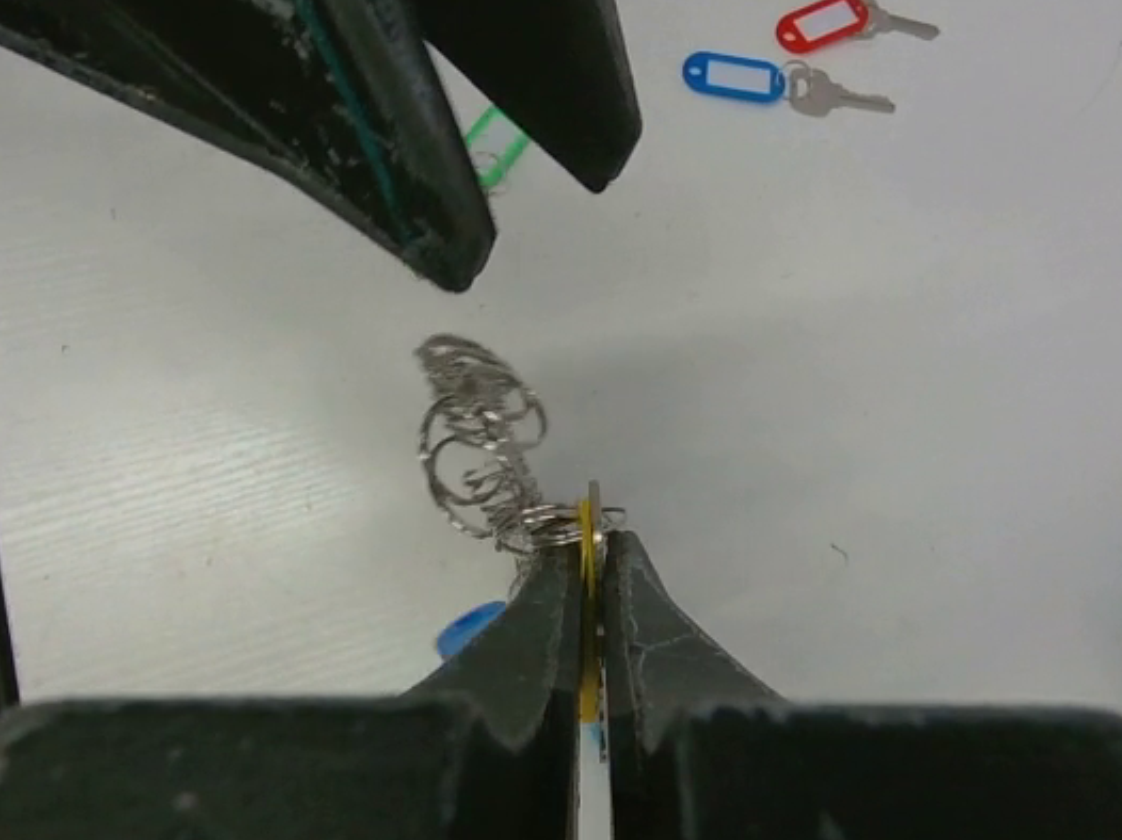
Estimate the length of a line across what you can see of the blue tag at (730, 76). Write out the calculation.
Real size ≈ 4.9 cm
Edges: (684, 70), (788, 85)
Size in the image = √((788 − 684)² + (85 − 70)²) = 105 px
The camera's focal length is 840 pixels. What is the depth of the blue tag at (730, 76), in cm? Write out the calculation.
Distance from the camera = focal length × real size / size in the image = 840 × 4.9 / 105 = 39.2 cm
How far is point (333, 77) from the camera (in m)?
0.09
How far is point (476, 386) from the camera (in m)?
0.33
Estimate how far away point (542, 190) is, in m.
0.36
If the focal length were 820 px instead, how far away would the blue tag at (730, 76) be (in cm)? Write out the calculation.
Distance from the camera = focal length × real size / size in the image = 820 × 4.9 / 105 = 38.3 cm
